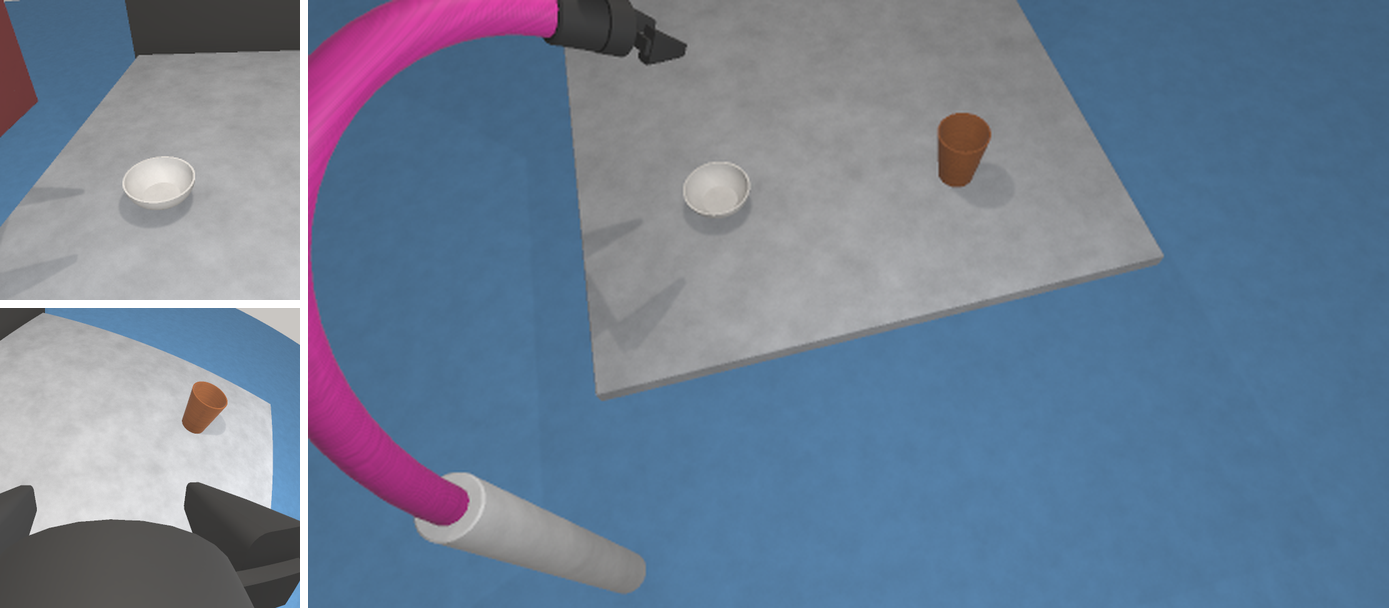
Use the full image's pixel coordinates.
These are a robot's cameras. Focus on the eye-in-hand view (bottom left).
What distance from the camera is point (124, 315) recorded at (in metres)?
2.361

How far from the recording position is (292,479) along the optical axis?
5.588 ft

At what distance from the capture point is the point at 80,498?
0.424 meters

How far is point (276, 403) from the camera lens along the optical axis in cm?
219.7

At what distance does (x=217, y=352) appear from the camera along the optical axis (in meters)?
2.405

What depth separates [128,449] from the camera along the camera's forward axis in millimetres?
509

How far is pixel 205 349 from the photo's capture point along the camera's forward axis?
236.8cm

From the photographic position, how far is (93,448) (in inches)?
19.16
